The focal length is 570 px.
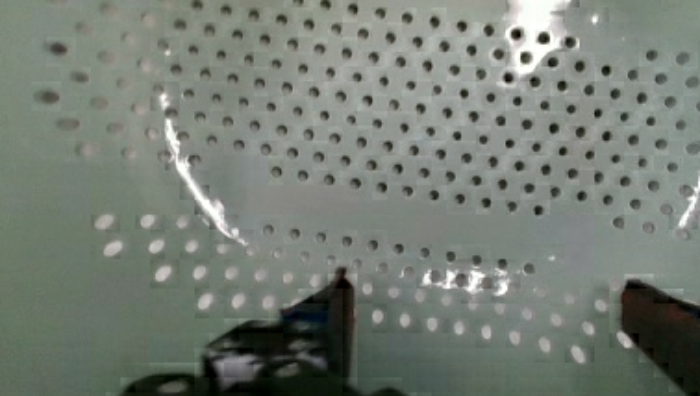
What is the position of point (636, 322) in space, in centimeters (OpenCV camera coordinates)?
(8.1, 3.5, 16.0)

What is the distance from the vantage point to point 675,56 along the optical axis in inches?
6.74

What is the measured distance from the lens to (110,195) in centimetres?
18.8

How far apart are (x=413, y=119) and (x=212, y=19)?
0.070 meters

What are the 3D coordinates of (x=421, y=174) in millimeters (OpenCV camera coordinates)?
(23, -7, 181)

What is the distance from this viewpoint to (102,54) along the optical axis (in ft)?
0.605

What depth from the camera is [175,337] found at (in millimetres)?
188

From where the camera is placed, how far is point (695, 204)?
0.173m

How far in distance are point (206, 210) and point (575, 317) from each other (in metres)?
0.122

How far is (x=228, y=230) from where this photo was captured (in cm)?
18.5

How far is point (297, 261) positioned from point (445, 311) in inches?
1.97

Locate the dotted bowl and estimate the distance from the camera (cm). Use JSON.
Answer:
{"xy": [417, 145], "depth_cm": 17.9}

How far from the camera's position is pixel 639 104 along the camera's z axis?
17.3 cm

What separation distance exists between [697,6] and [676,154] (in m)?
0.045

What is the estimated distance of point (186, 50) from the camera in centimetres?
18.2
